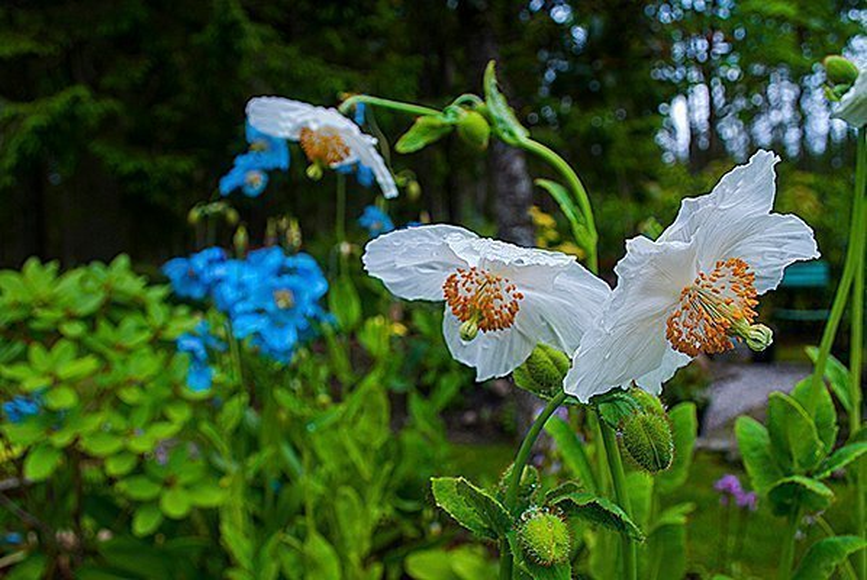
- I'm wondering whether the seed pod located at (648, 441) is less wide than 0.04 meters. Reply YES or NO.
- YES
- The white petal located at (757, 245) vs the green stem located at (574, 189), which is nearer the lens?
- The white petal
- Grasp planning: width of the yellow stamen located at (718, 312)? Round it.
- 0.03 meters
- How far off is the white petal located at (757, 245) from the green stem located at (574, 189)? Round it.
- 0.14 meters
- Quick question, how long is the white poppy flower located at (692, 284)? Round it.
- 0.09 meters
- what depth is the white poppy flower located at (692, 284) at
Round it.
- 0.42 meters
